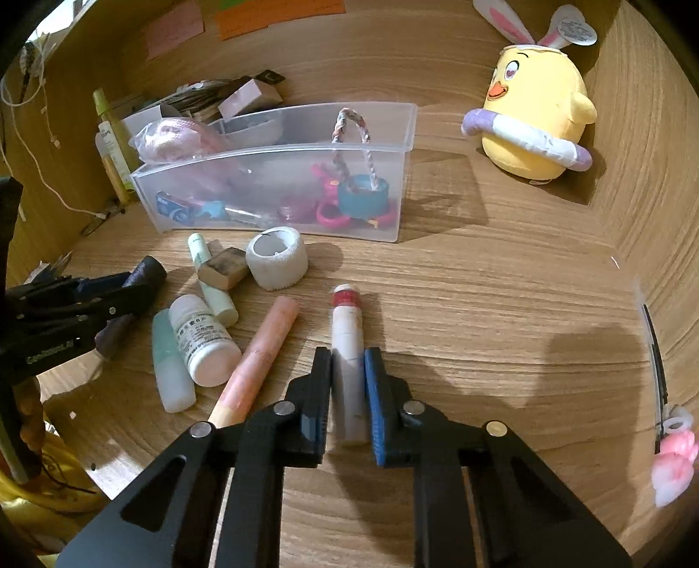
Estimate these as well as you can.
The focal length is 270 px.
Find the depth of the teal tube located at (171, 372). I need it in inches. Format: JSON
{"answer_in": 4.7}
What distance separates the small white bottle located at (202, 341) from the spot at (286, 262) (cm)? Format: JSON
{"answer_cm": 6.8}
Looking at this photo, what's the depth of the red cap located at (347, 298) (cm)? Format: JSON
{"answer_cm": 14.2}
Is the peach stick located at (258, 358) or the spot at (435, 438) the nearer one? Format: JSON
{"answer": "spot at (435, 438)"}
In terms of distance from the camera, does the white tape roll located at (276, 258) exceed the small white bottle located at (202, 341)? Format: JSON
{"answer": true}
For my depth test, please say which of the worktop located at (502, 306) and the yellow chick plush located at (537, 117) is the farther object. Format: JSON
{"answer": "yellow chick plush"}
